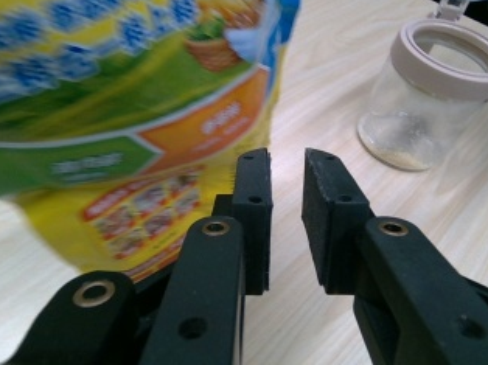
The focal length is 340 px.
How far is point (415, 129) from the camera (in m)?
0.253
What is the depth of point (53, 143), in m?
0.097
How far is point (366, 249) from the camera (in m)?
0.074
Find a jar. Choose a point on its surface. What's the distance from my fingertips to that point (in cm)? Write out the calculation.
Where the fingertips would meet: pixel (294, 184), depth ~ 11.2 cm
Jar: pixel (448, 69), depth ~ 21.5 cm
Forward = object depth - fingertip depth = 21.5 - 11.2 = 10.3 cm
Right of the fingertips ~ 10.8 cm
Down from the fingertips ~ -7.3 cm
Total distance = sqrt(forward**2 + right**2 + down**2) = sqrt(10.3**2 + 10.8**2 + (-7.3)**2) = 16.6 cm
